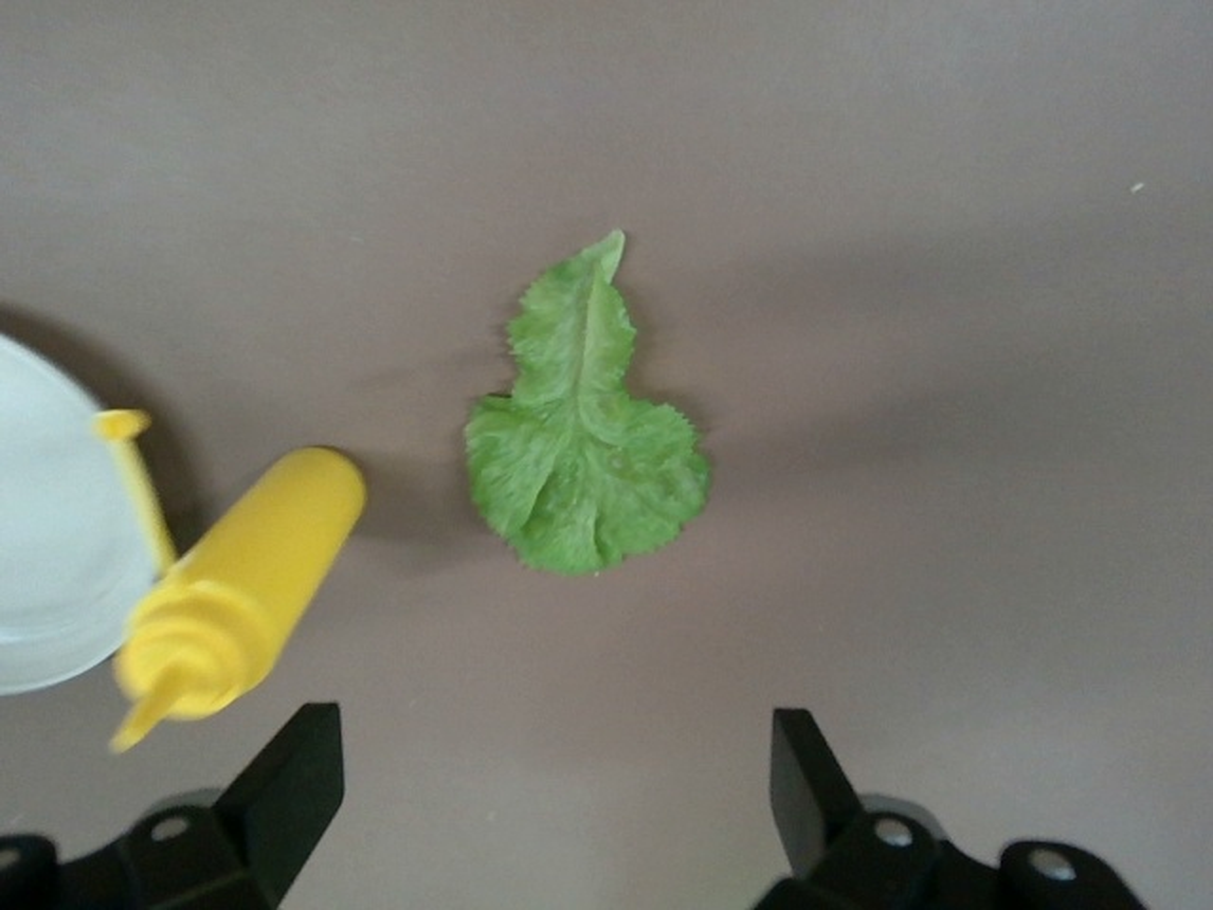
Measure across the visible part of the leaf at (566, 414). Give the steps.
Real size ≈ 14.1 cm
Endpoints: (523, 300), (620, 559)
Apparent size = √((620 - 523)² + (559 - 300)²) = 277 px
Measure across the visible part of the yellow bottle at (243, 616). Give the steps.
Real size ≈ 4.6 cm
Endpoints: (181, 559), (281, 650)
Apparent size = √((281 - 181)² + (650 - 559)²) = 135 px
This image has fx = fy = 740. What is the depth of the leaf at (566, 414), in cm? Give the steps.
Depth = focal length · real size / apparent size = 740 · 14.1 / 277 = 37.7 cm
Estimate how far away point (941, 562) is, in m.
0.41
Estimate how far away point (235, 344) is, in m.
0.34
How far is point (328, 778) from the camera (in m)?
0.14
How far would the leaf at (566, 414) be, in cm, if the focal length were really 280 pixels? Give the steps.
Depth = focal length · real size / apparent size = 280 · 14.1 / 277 = 14.3 cm
